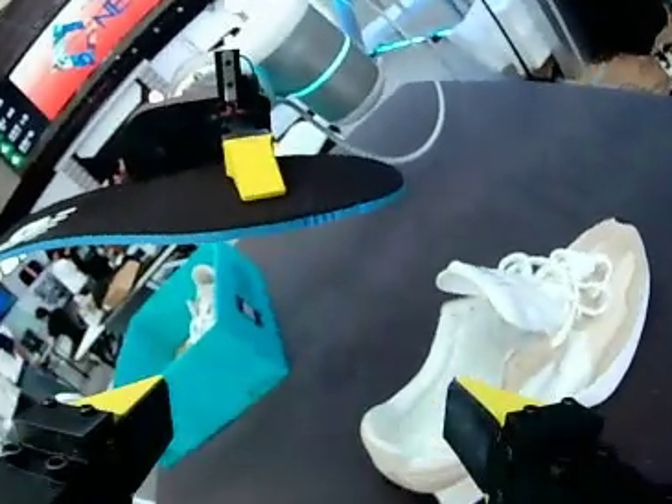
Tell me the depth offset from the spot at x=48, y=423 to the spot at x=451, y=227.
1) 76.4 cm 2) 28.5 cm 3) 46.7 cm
3
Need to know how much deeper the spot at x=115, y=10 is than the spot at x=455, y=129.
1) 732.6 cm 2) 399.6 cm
2
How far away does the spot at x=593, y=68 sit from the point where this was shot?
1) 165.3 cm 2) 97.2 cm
1
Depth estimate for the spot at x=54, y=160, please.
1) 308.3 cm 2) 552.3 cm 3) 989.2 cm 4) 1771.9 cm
2
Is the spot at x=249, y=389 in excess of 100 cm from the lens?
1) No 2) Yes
1
